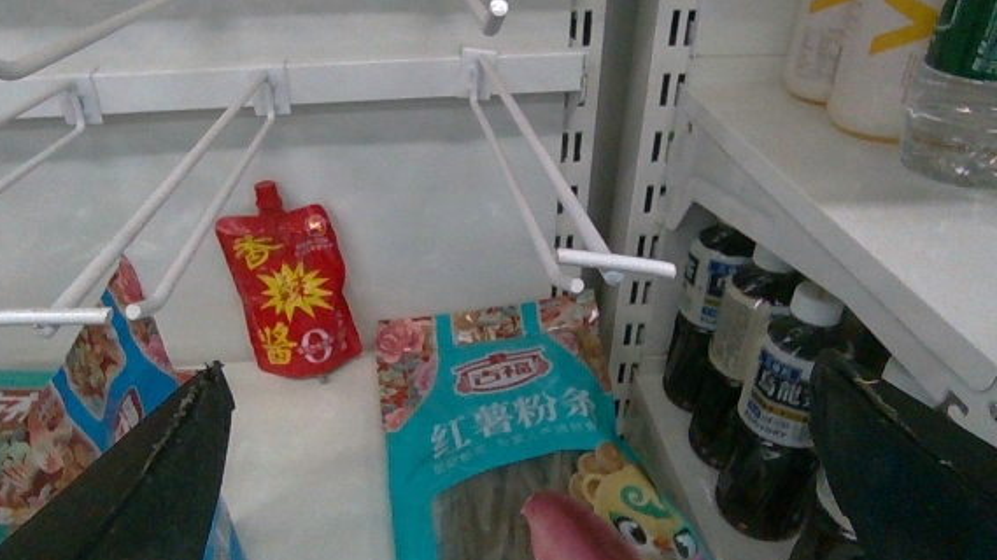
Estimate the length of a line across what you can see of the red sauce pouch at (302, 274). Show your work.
Actual size ≈ 9.0 cm
Edge pixels: (239, 295), (343, 262)
Size in pixels = sqrt((343 - 239)^2 + (295 - 262)^2) = 109 px
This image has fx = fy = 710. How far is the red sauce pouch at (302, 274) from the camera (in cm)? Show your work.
Distance from the camera = focal length * actual size / size in pixels = 710 * 9.0 / 109 = 58.6 cm
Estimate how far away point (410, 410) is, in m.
0.559
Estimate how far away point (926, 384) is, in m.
0.297
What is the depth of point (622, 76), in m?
0.585
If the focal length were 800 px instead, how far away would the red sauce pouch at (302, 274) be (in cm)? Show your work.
Distance from the camera = focal length * actual size / size in pixels = 800 * 9.0 / 109 = 66.1 cm
